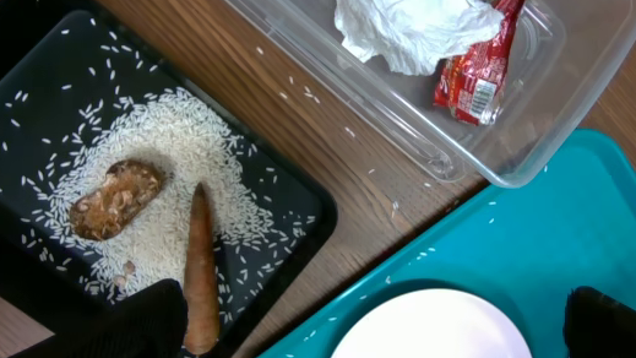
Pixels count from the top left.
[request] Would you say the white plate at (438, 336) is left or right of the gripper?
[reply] Compared with the jaws, the white plate at (438, 336) is off to the right.
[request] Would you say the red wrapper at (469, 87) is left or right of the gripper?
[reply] Compared with the jaws, the red wrapper at (469, 87) is off to the right.
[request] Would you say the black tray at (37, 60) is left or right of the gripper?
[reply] Compared with the jaws, the black tray at (37, 60) is off to the left.
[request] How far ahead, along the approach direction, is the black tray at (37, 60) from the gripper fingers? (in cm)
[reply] The black tray at (37, 60) lies ahead of the gripper tips, along the gripper axis, by 22.4 centimeters.
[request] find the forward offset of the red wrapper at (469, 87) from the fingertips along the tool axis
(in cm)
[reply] Projected onto the approach axis, the distance from the fingertips to the red wrapper at (469, 87) comes to 25.7 centimeters.
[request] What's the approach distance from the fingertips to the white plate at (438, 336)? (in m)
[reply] The gripper's remaining advance to be level with the white plate at (438, 336) is 0.169 meters.
